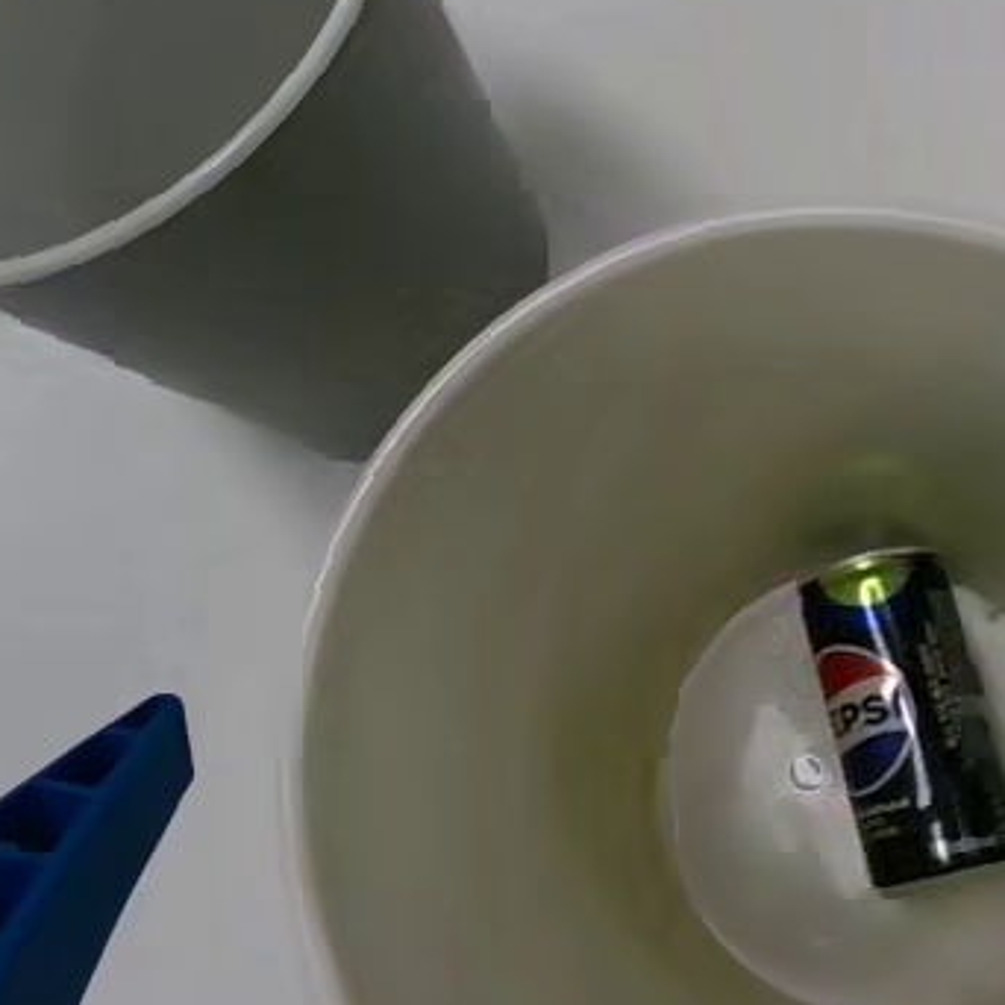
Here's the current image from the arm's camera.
Question: what depth is the green bin at
(in cm) Roughly is fine. Tell me briefly.
Answer: The camera is 32 centimetres from the green bin.

Question: The pepsi can — how wide is it in reality? (in cm) Roughly is fine. Tell me briefly.
Answer: 5 centimetres or so.

Question: Checking: how far is the green bin at pixel column 518, row 677 from the pepsi can at pixel column 909, row 721? (in cm) Roughly is fine. Tell me briefly.
Answer: It's about 13 centimetres.

Question: How far away does the pepsi can sit from the point where this was shot? (in cm) Roughly is fine. Tell me briefly.
Answer: 37 centimetres or so.

Question: wondering how long the pepsi can is
(in cm) Roughly is fine. Tell me briefly.
Answer: About 10 centimetres.

